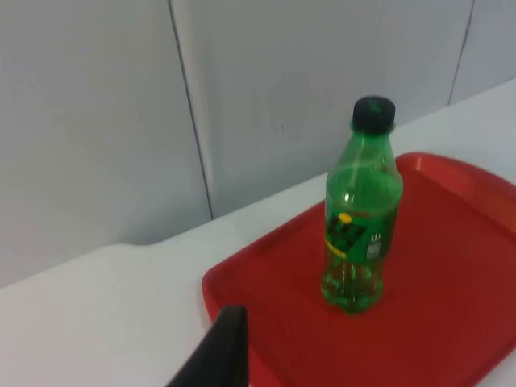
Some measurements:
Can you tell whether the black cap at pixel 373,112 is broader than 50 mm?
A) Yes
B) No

B

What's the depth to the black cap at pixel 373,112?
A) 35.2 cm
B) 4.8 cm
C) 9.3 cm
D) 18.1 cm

A

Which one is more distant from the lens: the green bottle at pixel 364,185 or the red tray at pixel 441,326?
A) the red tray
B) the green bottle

A

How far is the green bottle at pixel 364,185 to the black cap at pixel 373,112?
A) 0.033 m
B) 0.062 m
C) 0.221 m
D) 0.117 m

B

